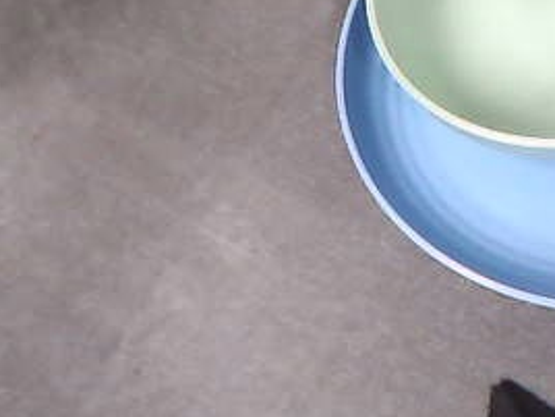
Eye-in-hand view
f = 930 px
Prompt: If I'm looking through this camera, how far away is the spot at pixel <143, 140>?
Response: The depth is 41.9 centimetres.

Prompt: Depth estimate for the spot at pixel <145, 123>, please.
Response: It's 42.1 centimetres away.

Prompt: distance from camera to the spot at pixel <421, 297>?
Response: It's about 36.3 centimetres away.

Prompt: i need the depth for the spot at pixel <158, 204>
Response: 40.6 centimetres from the camera.

